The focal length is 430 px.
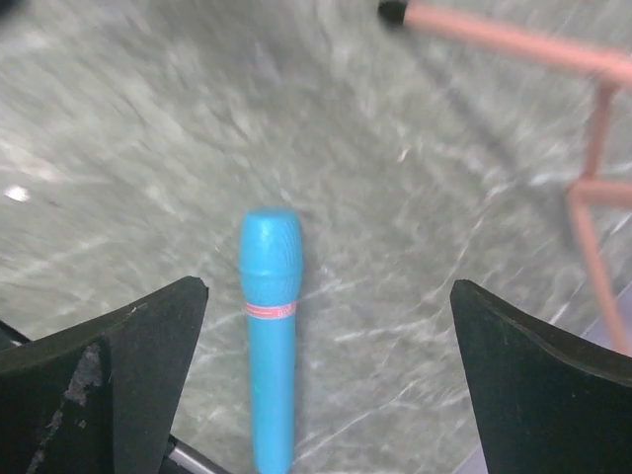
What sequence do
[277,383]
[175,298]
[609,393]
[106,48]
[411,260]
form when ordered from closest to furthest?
1. [609,393]
2. [175,298]
3. [106,48]
4. [277,383]
5. [411,260]

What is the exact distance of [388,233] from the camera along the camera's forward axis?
34.1 cm

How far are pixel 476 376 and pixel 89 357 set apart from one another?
0.321ft

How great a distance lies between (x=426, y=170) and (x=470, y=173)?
0.040 metres

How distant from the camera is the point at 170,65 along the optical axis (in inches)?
11.26

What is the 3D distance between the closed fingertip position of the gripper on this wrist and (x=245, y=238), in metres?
0.149

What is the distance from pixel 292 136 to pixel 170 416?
22.6cm

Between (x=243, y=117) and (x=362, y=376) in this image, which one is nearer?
(x=243, y=117)

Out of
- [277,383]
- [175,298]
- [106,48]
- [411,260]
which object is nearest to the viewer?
[175,298]

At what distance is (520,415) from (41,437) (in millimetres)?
91

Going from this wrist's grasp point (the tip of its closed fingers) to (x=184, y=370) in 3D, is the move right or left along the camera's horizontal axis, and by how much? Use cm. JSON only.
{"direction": "left", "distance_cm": 4.4}

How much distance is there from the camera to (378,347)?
0.360m

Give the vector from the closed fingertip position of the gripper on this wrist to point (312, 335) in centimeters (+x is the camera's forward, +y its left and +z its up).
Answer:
(19.6, 0.6, -6.1)

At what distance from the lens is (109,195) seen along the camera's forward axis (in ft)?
0.964

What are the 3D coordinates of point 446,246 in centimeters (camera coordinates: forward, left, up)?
(35.4, -11.0, -0.8)

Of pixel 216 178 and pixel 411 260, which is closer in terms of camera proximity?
pixel 216 178

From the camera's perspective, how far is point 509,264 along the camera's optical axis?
37.1 cm

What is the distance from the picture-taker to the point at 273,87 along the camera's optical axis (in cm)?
30.2

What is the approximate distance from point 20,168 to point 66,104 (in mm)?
50

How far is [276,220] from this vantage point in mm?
282

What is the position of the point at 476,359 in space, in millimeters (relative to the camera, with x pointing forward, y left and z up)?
(119, -46, -35)

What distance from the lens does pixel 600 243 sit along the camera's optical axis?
15.25 inches

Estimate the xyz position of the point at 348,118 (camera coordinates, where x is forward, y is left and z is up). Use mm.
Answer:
(316, -24, 88)

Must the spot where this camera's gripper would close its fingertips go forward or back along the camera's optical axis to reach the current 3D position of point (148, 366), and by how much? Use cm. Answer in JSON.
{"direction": "back", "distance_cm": 3.8}

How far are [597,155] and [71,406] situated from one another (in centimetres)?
32.9

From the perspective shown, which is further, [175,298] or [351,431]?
[351,431]

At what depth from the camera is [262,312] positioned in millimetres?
294
